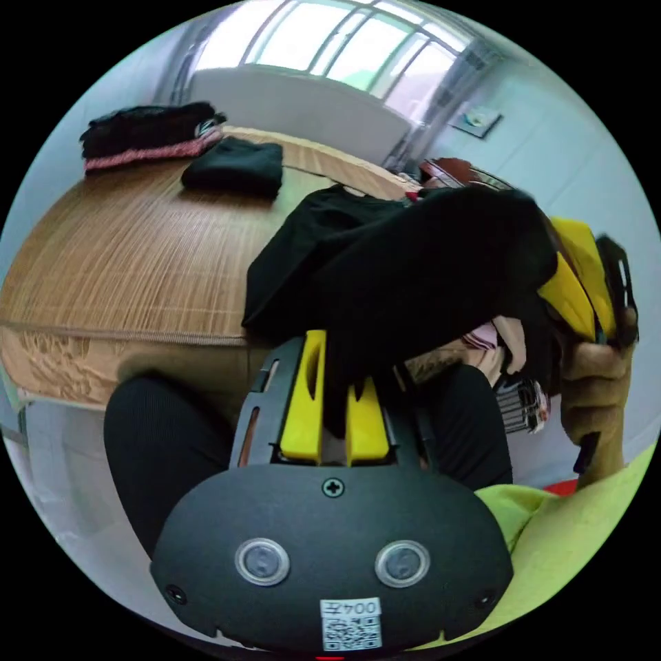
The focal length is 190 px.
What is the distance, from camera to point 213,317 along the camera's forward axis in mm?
218

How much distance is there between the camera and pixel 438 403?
0.351 meters

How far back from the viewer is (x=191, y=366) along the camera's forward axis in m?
0.198

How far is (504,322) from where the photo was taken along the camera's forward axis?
0.431m

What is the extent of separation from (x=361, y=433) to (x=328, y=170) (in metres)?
1.001

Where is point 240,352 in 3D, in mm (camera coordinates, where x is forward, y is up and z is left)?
(220, -19, 111)

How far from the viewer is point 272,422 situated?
0.069 meters

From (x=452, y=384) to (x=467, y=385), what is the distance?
0.033 metres

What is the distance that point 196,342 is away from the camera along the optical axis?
197mm

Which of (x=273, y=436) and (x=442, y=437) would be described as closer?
(x=273, y=436)

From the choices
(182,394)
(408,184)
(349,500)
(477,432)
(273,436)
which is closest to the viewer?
(349,500)

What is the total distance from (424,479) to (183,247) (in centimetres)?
38.0

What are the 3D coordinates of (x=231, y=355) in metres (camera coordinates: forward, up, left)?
(0.216, -0.023, 0.123)

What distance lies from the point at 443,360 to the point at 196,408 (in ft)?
1.520

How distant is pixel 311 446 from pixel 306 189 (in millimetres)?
654

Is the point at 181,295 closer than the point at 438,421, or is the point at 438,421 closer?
the point at 181,295

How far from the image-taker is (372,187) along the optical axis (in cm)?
78.6

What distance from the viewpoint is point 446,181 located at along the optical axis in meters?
1.212

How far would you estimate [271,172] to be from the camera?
363 millimetres

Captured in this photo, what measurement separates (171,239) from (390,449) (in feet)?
1.308

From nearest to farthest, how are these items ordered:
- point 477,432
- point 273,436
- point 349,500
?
point 349,500 < point 273,436 < point 477,432

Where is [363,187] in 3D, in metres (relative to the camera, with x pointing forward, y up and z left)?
(0.723, 0.677, -0.141)

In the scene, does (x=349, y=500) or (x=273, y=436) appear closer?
(x=349, y=500)
